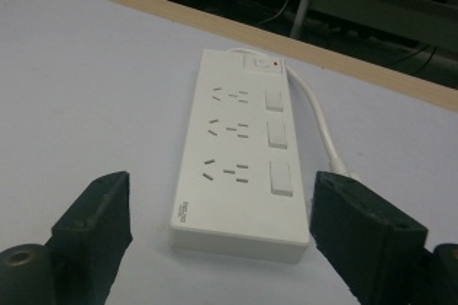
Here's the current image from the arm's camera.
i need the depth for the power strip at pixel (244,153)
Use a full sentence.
Relative to the camera, the power strip at pixel (244,153) sits at a depth of 23.2 centimeters.
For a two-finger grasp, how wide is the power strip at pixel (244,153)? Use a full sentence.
The physical width of the power strip at pixel (244,153) comes out to 8.3 centimeters.
